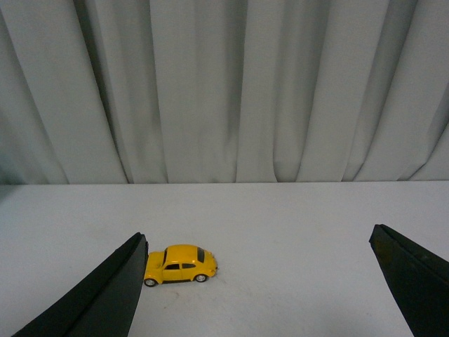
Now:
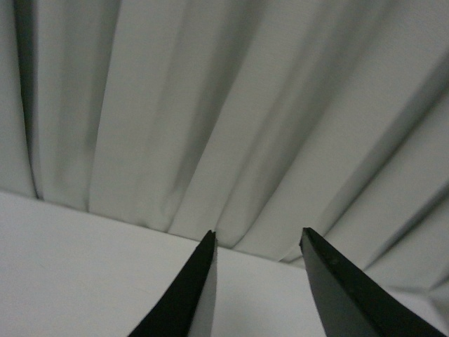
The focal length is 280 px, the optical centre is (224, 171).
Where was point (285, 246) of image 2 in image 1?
[340, 160]
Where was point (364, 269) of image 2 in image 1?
[427, 162]
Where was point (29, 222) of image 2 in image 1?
[129, 199]
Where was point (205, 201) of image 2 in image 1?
[257, 136]
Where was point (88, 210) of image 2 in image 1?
[167, 181]
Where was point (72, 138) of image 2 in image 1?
[142, 119]
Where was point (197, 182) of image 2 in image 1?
[245, 120]
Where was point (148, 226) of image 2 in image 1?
[218, 181]
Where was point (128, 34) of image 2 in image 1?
[160, 14]
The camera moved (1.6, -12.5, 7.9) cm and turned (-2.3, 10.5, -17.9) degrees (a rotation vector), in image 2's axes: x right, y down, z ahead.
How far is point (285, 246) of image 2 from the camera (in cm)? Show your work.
Same point in image 1: (340, 160)
Lens distortion: small
Without the rotation = (340, 160) rotated by (2.3, -10.5, 17.9) degrees = (284, 176)
Disparity in y = 176 - 246 = -70 px
Pixels from centre = 176 - 171 = 5 px
Depth = (focal length * move down - pixels from centre * move ahead) / disparity = (280 * (-12.5) - 5 * 7.9) / (-70) = (-3500 - 39.5) / (-70) = -3539.5 / (-70) = 50.6 cm
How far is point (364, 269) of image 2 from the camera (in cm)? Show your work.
Same point in image 1: (427, 162)
Lens distortion: small
Without the rotation = (427, 162) rotated by (2.3, -10.5, 17.9) degrees = (353, 201)
Disparity in y = 201 - 269 = -68 px
Pixels from centre = 201 - 171 = 30 px
Depth = (focal length * move down - pixels from centre * move ahead) / disparity = (280 * (-12.5) - 30 * 7.9) / (-68) = (-3500 - 237) / (-68) = -3737 / (-68) = 55.0 cm
